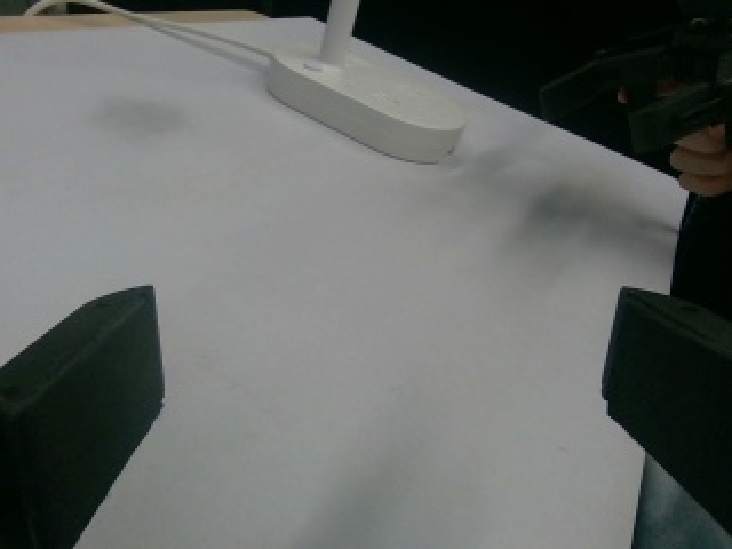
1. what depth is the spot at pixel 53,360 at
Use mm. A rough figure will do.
64
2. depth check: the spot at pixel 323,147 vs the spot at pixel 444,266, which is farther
spot at pixel 323,147
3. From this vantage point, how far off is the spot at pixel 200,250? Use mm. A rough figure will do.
241
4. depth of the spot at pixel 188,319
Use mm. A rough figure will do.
206
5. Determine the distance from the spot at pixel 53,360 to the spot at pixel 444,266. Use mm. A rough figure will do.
245
